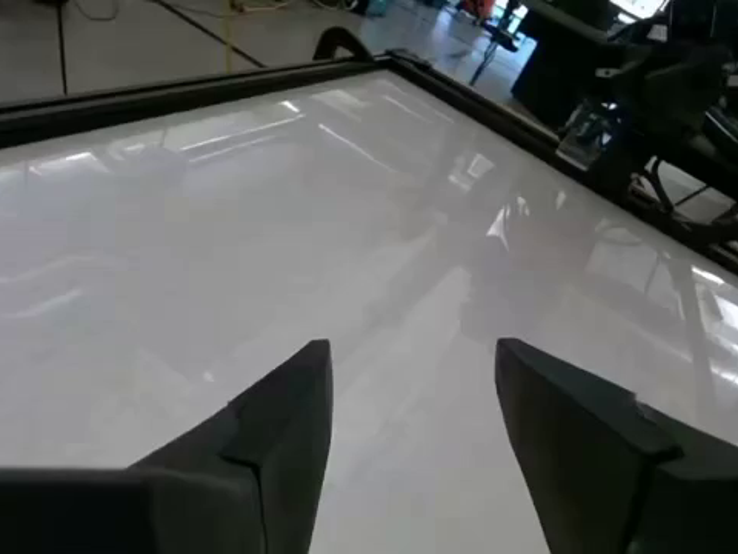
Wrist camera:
Which is more close to camera, the spot at pixel (709, 77) or the spot at pixel (163, 411)?
The spot at pixel (163, 411) is in front.

In terms of distance from the camera, does the spot at pixel (375, 260) exceed the spot at pixel (566, 427)?
yes

Identify whichever of the spot at pixel (188, 148) and the spot at pixel (654, 273) lies farther from the camera.
The spot at pixel (654, 273) is the farther one.

